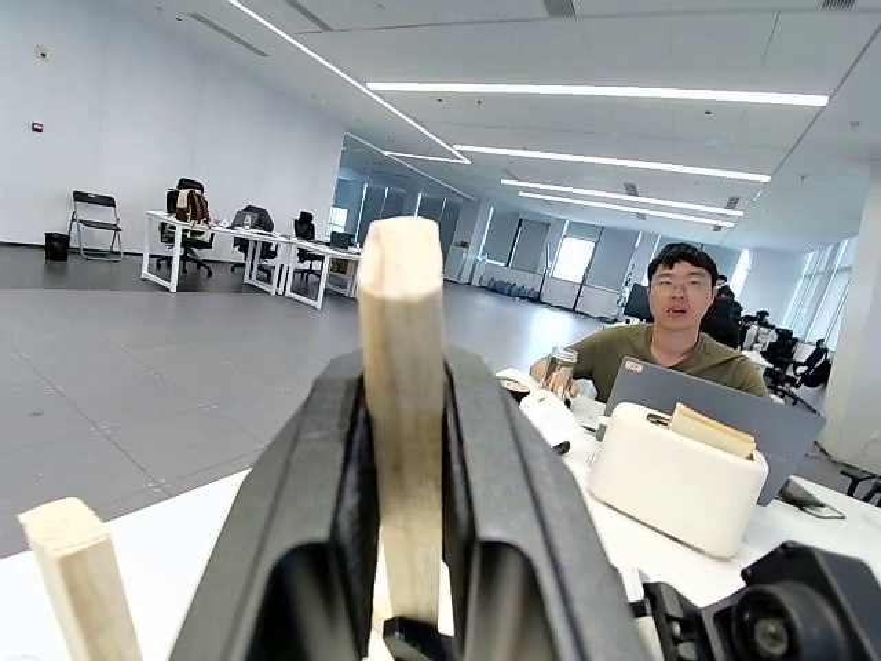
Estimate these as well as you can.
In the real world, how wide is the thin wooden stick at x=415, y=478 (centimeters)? The thin wooden stick at x=415, y=478 is approximately 1.2 centimeters in width.
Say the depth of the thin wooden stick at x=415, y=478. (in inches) From where the picture was taken, the thin wooden stick at x=415, y=478 is about 3.1 inches away.
